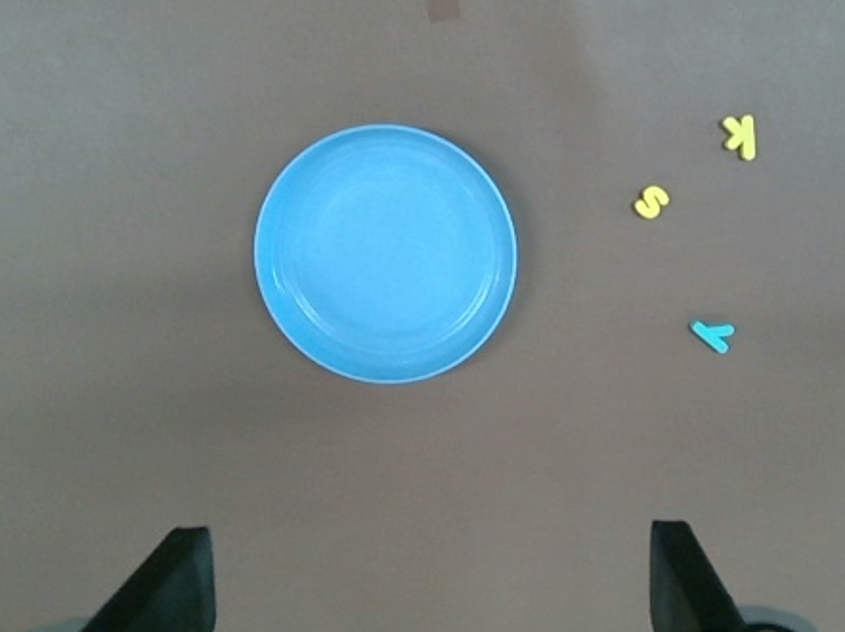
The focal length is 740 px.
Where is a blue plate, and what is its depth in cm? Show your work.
Pixel: (385, 252)
Edge pixels: (255, 253), (517, 253)
Size in pixels = 517 - 255 = 262 px
Actual size ~ 19.8 cm
Depth = focal length * actual size / size in pixels = 740 * 19.8 / 262 = 55.9 cm
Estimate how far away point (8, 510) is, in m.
0.620
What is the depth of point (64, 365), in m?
0.598
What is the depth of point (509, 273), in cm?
56.4
